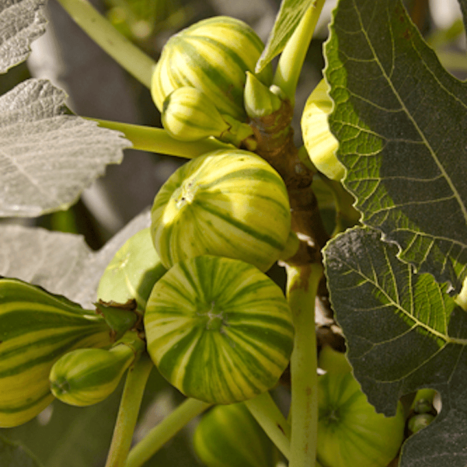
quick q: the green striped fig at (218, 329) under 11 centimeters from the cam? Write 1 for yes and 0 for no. 0
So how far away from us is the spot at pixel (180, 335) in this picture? 22.1 centimeters
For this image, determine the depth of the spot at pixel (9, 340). 22.3 centimeters
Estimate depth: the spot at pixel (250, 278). 22.5 centimeters
